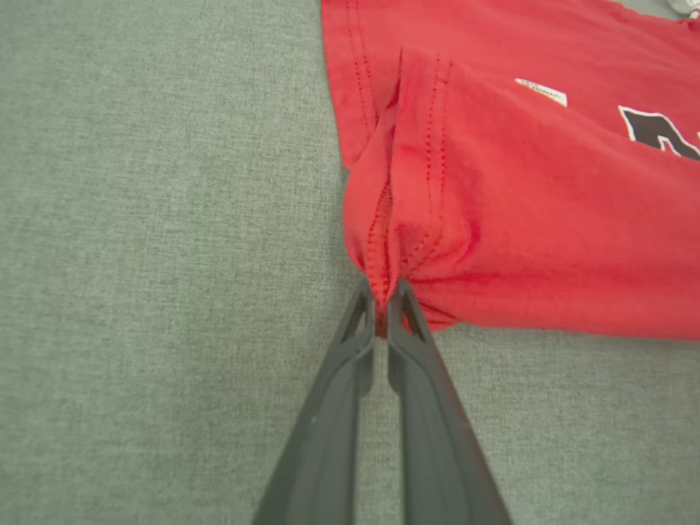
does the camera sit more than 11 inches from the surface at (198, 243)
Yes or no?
No
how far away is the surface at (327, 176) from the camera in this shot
5.1 inches
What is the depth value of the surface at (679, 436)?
4.7 inches
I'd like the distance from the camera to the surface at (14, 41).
5.7 inches
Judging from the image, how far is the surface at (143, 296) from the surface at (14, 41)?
5.2 inches
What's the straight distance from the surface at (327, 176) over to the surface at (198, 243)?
2.0 inches
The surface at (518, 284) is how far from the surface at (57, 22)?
8.6 inches
